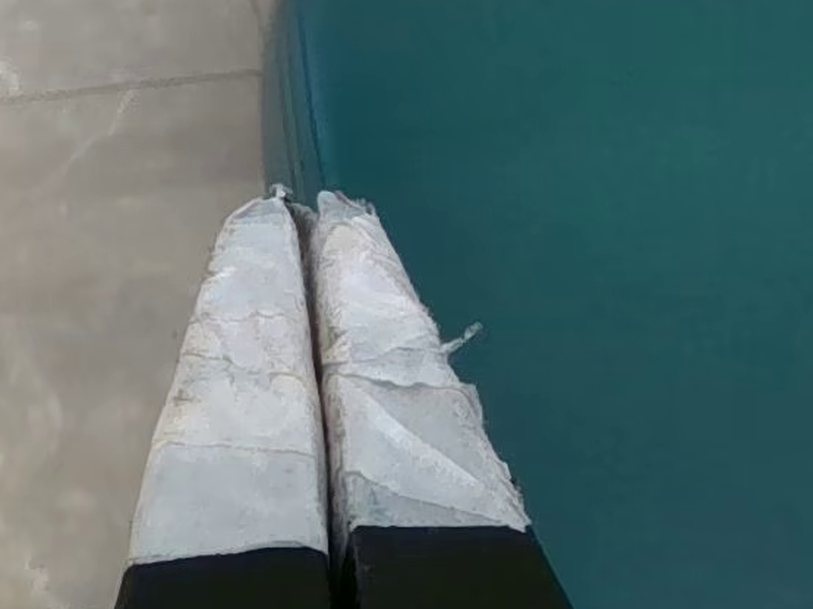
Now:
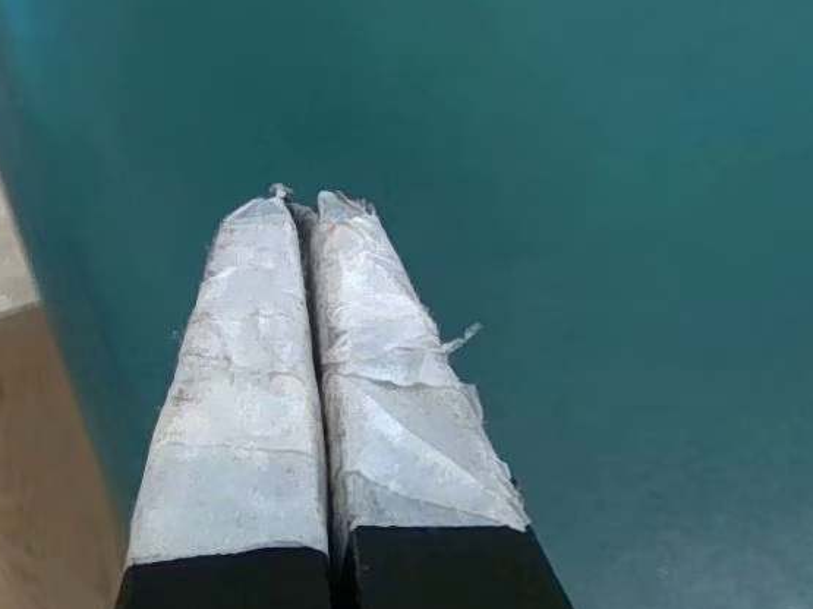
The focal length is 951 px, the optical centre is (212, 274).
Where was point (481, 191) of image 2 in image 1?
out of view
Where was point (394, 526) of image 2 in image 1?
on the gripper
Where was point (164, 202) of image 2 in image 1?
out of view
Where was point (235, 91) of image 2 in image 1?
out of view
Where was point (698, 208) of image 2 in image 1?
out of view
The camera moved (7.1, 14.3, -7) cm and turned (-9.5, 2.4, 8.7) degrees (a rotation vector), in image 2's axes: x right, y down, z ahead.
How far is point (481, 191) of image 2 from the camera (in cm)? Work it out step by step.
Same point in image 1: out of view, so can't triangulate
Depth by eye ≈ 24.3 cm
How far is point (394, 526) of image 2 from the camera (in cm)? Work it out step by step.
Same point in image 1: it moves with the camera, so can't triangulate
Depth by eye ≈ 8.3 cm
